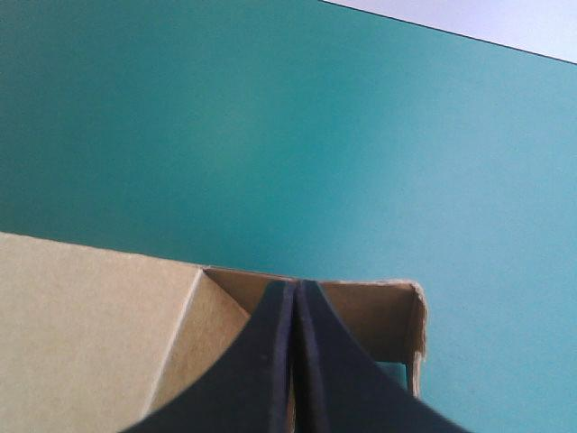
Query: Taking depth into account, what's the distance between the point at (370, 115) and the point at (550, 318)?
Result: The distance is about 234 millimetres.
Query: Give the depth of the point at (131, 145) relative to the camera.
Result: Roughly 476 millimetres from the viewpoint.
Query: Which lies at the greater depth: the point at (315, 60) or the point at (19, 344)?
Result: The point at (315, 60).
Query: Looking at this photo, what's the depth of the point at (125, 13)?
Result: Around 555 millimetres.
